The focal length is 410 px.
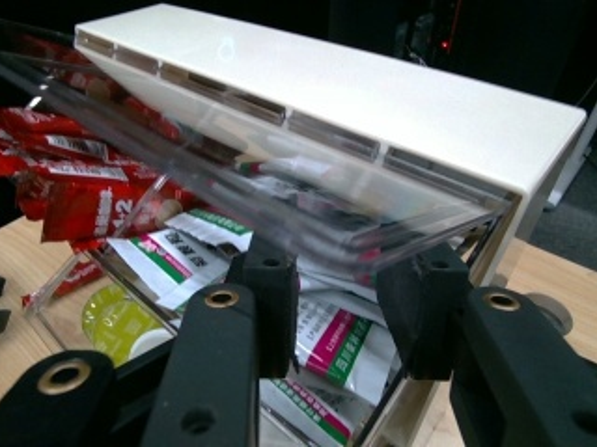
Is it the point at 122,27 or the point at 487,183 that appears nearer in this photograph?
the point at 487,183

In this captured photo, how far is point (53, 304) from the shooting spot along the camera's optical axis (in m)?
0.32

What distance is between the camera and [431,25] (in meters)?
1.72

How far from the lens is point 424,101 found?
15.6 cm

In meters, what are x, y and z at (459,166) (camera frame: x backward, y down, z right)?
(-0.123, -0.017, 0.049)

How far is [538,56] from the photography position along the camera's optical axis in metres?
1.38

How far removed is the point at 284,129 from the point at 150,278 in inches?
3.15

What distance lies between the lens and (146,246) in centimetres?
17.6

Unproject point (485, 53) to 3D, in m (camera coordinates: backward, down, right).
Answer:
(-1.682, -0.718, 0.789)

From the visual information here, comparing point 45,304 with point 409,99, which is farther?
point 45,304

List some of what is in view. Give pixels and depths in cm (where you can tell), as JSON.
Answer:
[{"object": "white panel", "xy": [331, 84], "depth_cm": 17.0}, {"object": "clear lid", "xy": [303, 213]}]

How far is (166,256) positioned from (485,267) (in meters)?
0.12

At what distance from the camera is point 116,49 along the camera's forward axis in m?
0.22

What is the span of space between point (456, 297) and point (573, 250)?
1.48 meters

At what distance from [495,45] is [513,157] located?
1804mm

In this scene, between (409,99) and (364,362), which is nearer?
(364,362)

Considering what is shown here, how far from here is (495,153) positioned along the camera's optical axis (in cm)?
12.8

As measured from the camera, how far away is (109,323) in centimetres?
29.1
